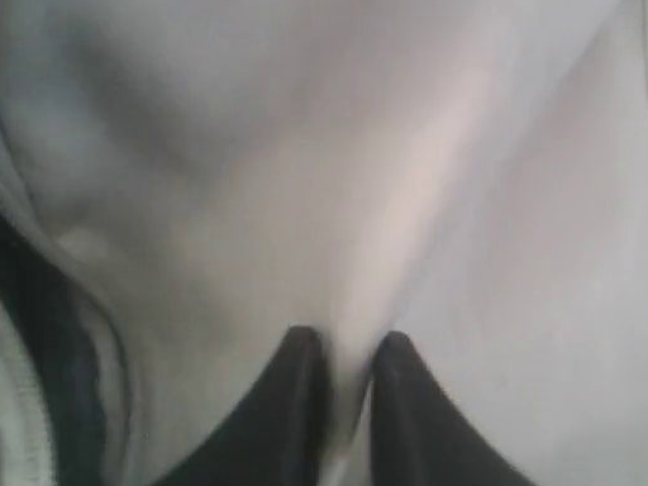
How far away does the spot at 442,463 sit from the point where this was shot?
3.0 in
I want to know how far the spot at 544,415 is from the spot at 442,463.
5.2 in
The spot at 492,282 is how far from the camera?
7.4 in
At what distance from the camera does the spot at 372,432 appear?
4.3 in
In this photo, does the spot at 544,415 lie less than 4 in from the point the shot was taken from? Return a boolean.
False
